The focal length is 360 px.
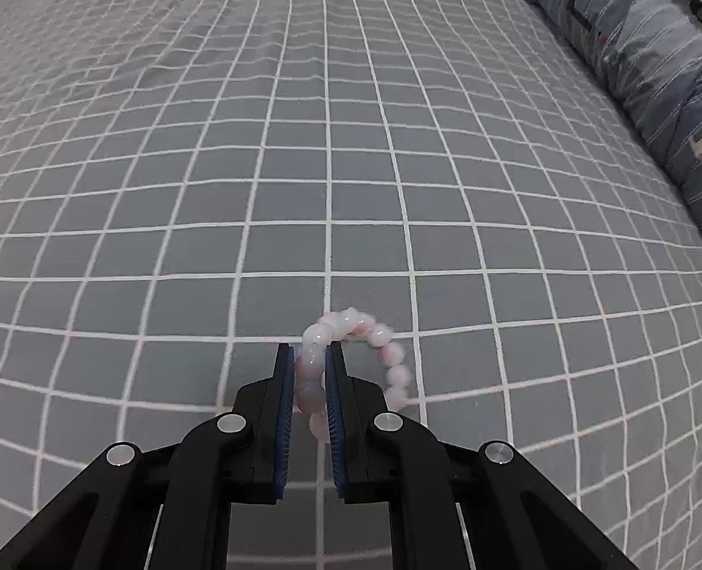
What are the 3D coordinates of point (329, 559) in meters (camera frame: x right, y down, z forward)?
(-0.005, 0.123, 0.125)

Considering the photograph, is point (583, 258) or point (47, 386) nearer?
point (47, 386)

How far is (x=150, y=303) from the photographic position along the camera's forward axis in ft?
0.565

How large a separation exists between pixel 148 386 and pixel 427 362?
141 mm

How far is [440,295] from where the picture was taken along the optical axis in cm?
20.0

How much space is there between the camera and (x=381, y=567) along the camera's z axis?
0.411ft

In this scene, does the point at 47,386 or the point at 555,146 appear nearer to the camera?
the point at 47,386

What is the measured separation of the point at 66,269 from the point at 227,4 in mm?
454

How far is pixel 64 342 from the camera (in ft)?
0.495

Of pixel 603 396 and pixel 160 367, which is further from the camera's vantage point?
pixel 603 396

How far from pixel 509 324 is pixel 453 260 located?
0.170ft

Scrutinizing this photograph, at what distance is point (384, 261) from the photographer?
0.206 m

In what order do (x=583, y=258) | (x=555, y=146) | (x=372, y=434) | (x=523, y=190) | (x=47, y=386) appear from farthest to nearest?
1. (x=555, y=146)
2. (x=523, y=190)
3. (x=583, y=258)
4. (x=47, y=386)
5. (x=372, y=434)

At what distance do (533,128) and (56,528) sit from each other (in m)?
0.425

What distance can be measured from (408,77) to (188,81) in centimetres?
22.4

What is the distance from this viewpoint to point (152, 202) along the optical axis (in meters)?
0.206

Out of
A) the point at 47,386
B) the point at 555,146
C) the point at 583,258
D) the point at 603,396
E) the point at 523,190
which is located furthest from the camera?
the point at 555,146

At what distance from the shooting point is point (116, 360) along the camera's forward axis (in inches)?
6.04

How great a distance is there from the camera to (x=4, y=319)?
0.146 metres

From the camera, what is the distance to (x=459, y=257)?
0.216m

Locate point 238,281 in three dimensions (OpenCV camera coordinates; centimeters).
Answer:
(-6.0, -0.2, 18.7)

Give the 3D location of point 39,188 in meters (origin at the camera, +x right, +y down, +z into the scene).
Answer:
(-0.249, -0.077, 0.199)

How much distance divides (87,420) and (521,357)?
236 mm
